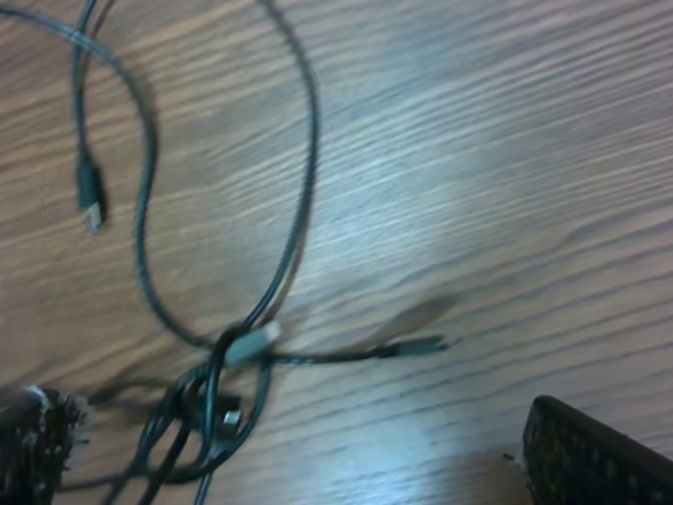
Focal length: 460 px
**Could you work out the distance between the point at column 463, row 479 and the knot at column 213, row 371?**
Close to 144 mm.

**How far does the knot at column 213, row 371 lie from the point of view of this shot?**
It's roughly 253 mm from the lens.

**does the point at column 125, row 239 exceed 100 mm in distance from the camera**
Yes.

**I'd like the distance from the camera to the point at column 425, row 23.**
230 mm or so.

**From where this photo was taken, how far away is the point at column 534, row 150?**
Its depth is about 225 mm.

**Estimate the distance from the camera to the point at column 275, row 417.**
Roughly 252 mm.

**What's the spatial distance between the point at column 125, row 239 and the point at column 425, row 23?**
About 202 mm.

